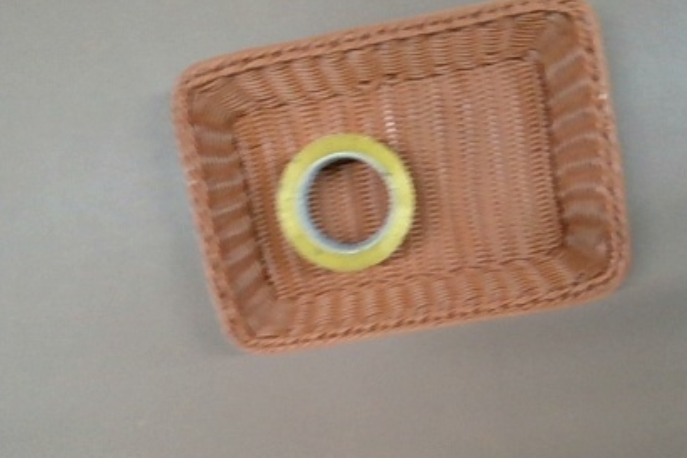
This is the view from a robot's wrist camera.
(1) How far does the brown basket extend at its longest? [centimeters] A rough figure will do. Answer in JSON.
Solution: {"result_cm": 34}
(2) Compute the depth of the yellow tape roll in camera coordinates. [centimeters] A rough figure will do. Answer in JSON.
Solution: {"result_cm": 54}
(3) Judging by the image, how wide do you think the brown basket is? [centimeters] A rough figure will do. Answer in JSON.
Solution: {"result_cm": 24}
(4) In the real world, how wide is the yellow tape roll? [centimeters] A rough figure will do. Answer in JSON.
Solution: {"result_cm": 11}
